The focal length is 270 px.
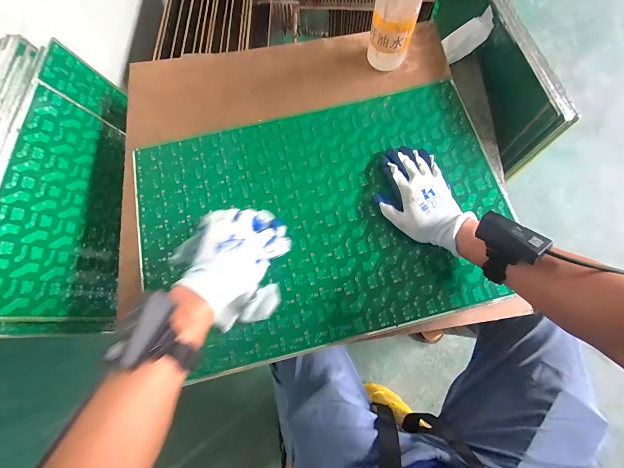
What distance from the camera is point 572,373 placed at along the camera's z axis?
0.398m

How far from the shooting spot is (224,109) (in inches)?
22.21

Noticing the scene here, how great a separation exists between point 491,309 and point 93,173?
30.16 inches

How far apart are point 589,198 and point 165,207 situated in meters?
1.656

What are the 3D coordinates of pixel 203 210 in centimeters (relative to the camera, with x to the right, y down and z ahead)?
(-18.4, -4.0, 46.2)

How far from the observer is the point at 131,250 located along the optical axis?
443 millimetres

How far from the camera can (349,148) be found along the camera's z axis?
0.494 metres

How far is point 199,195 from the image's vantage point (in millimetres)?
470

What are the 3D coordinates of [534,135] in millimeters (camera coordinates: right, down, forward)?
(391, -172, 482)

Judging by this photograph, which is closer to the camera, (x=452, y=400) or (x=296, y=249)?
(x=296, y=249)

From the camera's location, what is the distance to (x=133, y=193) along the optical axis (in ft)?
1.537

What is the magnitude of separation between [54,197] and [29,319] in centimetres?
20.8

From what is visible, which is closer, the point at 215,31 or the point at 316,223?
the point at 316,223

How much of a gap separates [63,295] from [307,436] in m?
0.489

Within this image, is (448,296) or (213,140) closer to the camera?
(448,296)

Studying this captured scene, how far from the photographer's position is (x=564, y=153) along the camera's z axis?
1062mm

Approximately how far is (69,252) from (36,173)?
146mm

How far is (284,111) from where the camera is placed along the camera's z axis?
569 mm

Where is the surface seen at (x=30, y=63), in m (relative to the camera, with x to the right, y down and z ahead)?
(-0.495, -0.298, 0.481)

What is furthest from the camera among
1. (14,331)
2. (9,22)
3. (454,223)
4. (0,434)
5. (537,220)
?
(537,220)

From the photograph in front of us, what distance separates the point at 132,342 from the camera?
0.237 meters

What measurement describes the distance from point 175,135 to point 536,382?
0.750 meters

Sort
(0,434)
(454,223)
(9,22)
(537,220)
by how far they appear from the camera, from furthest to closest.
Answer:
(537,220) > (0,434) > (9,22) > (454,223)
